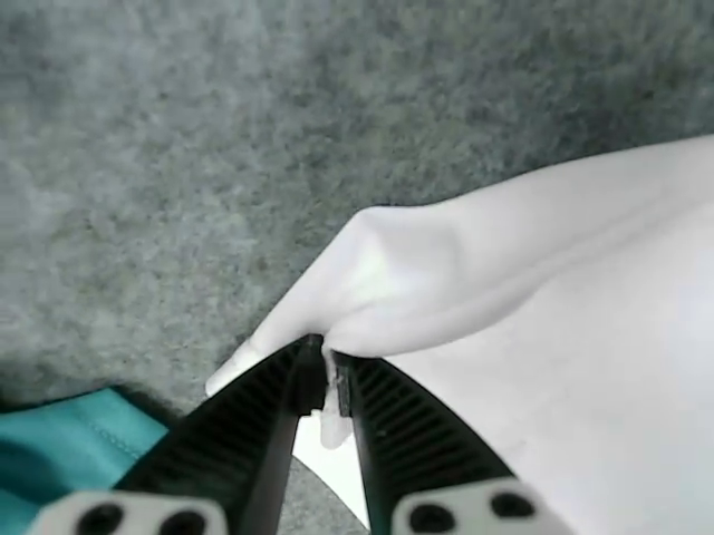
How much farther than the spot at pixel <171, 477> is the teal shirt at <56, 447> from the camera in mm? 47mm, approximately.
Depth reading at the spot at pixel <131, 93> in mm? Its depth is about 97mm.
What's the depth to the spot at pixel <326, 509> in mm? About 167mm from the camera.
What's the as-the-crow-flies distance from the spot at pixel <343, 268> to the teal shirt at <56, 447> in mm? It's about 87mm.
Can you tell how far the spot at pixel <276, 402> is from the camera in mm? It's about 101mm away.
Given 55mm, is the spot at pixel <396, 333> nearer the camera than that? Write 1 for yes and 0 for no. 0
